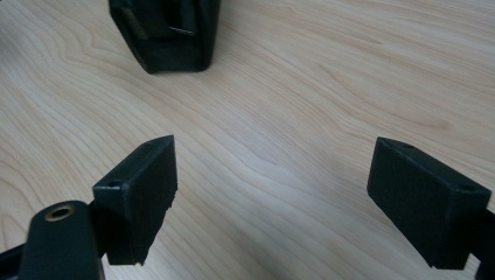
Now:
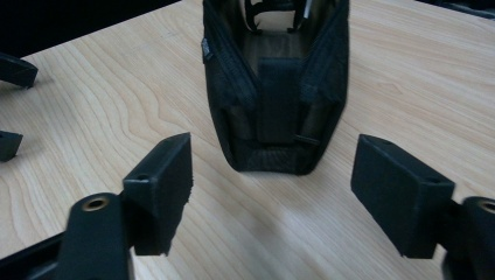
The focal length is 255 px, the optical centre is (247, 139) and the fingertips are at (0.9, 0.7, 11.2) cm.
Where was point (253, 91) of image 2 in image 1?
out of view
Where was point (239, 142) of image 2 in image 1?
[143, 45]
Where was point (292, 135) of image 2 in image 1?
[166, 25]
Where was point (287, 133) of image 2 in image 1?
[161, 21]
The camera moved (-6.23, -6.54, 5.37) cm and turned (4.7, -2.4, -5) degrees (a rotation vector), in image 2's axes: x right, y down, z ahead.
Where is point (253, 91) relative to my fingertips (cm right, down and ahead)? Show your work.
Match in image 1: out of view, so can't triangulate
Depth ≈ 12.7 cm
Right of the camera = (x - centre x) * depth / focal length = (253 - 247) * 12.7 / 255 = 0.3 cm
Down from the camera = (y - centre y) * depth / focal length = (91 - 139) * 12.7 / 255 = -2.4 cm
Offset = (right, down, depth) - fingertips = (0.3, -2.4, 12.7) - (0.9, 0.7, 11.2) = (-0.6, -3.1, 1.5) cm
Is that point where the fingertips would close? no
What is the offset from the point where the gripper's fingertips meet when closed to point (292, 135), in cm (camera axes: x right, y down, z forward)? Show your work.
Match in image 1: (166, 25)
Lens distortion: small
Without the rotation = (166, 25) rotated by (-4.7, 2.4, 5) degrees = (189, 45)
Disparity in x = 189 - 292 = -103 px
Pixels from centre = 189 - 247 = -58 px
Depth = (focal length * move right - pixels from centre * move ahead) / disparity = (255 * (-6.23) - (-58) * 5.37) / (-103) = (-1588.65 - (-311.46)) / (-103) = -1277.19 / (-103) = 12.4 cm
Right of the camera = (x - centre x) * depth / focal length = (292 - 247) * 12.4 / 255 = 2.2 cm
Down from the camera = (y - centre y) * depth / focal length = (135 - 139) * 12.4 / 255 = -0.2 cm
Offset = (right, down, depth) - fingertips = (2.2, -0.2, 12.4) - (0.9, 0.7, 11.2) = (1.3, -0.9, 1.2) cm
Is that point where the fingertips would close? maybe
